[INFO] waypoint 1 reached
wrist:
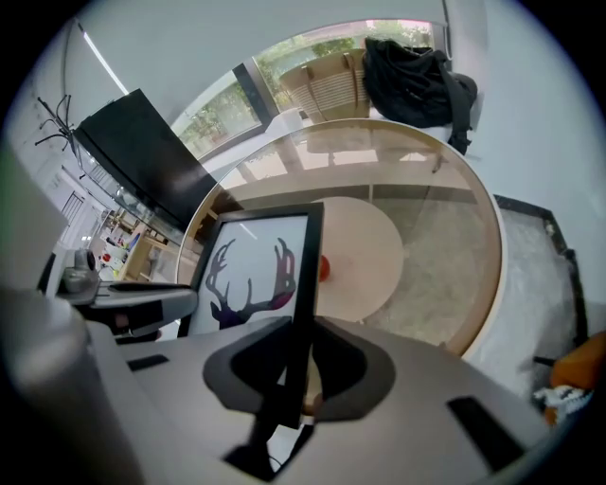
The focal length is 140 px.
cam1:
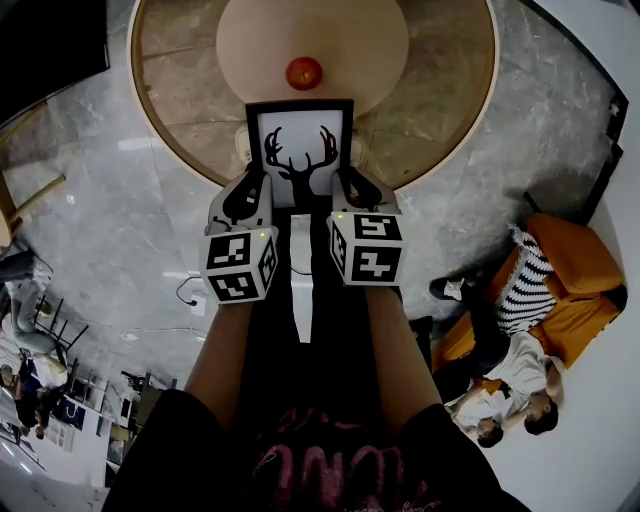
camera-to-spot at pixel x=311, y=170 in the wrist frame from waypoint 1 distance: 0.459 meters
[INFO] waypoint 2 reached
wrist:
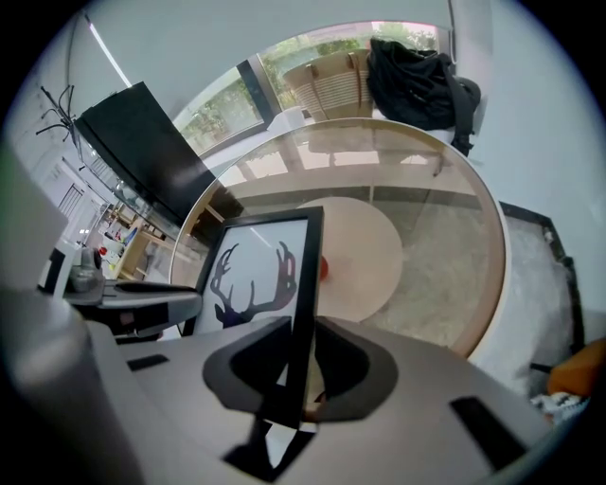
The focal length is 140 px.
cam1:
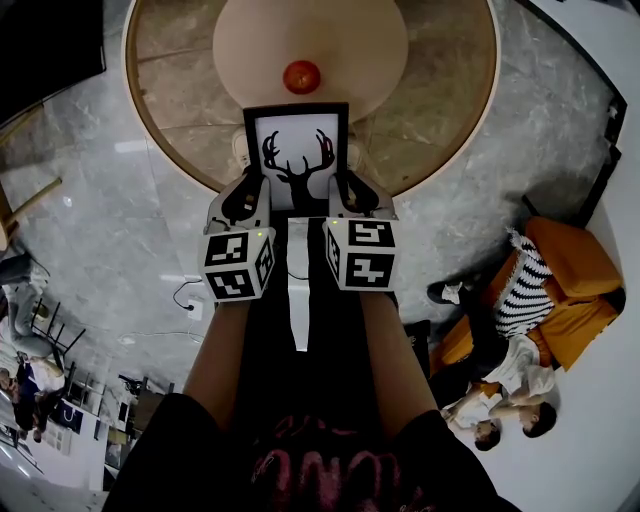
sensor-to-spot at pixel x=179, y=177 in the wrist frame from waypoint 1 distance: 0.546 meters
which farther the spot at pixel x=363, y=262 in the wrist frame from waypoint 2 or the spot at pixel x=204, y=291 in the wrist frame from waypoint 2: the spot at pixel x=363, y=262 in the wrist frame from waypoint 2
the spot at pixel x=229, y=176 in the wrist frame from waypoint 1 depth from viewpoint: 0.377 meters
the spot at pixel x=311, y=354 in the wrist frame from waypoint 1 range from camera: 0.098 meters
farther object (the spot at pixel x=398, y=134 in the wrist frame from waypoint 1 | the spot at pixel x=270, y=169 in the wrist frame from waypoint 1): the spot at pixel x=270, y=169 in the wrist frame from waypoint 1
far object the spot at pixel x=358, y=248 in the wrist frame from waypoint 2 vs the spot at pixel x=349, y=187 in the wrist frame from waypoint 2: the spot at pixel x=349, y=187 in the wrist frame from waypoint 2
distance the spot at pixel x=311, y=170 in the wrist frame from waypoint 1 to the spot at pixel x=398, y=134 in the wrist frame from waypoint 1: 0.286 meters
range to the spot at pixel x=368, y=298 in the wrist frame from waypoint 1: 0.309 meters
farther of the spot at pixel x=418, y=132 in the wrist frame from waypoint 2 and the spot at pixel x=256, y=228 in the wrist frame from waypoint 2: the spot at pixel x=418, y=132 in the wrist frame from waypoint 2
